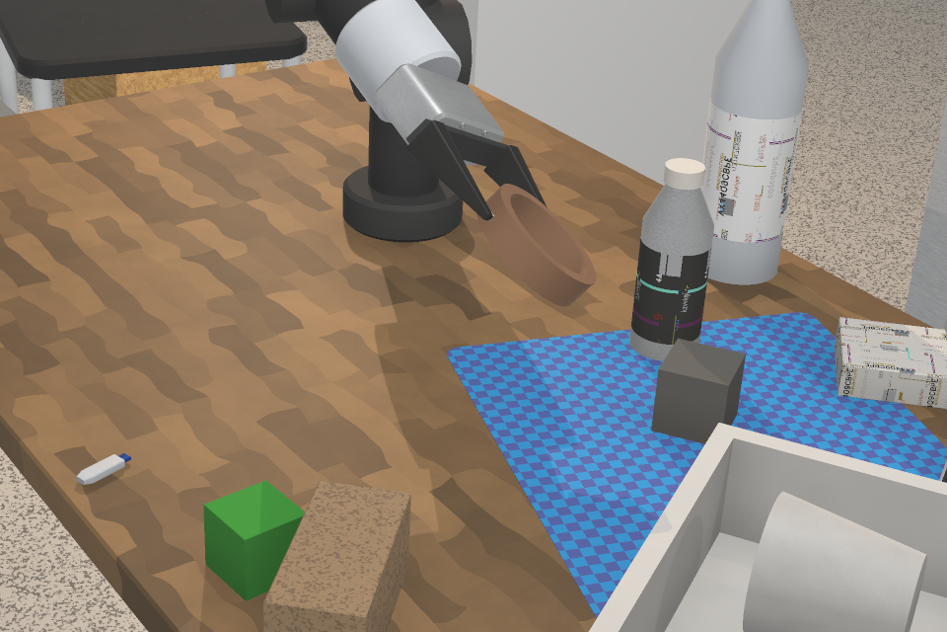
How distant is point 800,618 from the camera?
35.55 inches

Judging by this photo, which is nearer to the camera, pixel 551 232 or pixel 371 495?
pixel 371 495

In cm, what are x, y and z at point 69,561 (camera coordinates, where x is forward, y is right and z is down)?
(203.1, -51.0, 31.0)

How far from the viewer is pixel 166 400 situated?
1161mm

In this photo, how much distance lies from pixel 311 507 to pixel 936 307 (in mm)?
1867

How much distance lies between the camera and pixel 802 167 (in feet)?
10.906

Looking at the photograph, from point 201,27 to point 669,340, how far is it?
1446 millimetres

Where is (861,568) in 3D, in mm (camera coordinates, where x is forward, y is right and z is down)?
(895, 216, 140)

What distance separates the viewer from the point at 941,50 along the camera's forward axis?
4.063 m

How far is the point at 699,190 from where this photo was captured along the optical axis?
3.952 ft

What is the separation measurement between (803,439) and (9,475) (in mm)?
1360

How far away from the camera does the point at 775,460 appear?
1.004 meters

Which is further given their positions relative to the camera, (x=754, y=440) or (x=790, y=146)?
(x=790, y=146)

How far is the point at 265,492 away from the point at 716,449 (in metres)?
0.279

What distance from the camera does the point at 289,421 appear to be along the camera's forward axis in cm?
114.5

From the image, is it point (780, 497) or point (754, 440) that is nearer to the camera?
point (780, 497)

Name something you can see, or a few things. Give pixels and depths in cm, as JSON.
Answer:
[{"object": "plug", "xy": [103, 469], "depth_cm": 106.9}, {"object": "cube", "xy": [250, 536], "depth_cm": 94.5}]

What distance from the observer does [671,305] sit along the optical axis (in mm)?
1225
